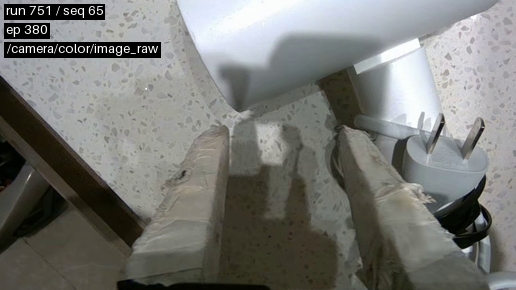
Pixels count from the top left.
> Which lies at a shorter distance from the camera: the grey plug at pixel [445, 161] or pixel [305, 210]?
The grey plug at pixel [445, 161]
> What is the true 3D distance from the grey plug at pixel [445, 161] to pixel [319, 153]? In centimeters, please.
6.9 centimetres
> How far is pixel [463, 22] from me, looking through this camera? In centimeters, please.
17.3 centimetres
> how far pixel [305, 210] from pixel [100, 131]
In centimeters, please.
13.1 centimetres
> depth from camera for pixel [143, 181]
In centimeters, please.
18.6 centimetres
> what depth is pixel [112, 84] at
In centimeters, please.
17.8 centimetres
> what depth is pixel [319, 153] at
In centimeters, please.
18.2 centimetres
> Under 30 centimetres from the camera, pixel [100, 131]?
Yes
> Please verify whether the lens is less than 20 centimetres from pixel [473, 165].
Yes
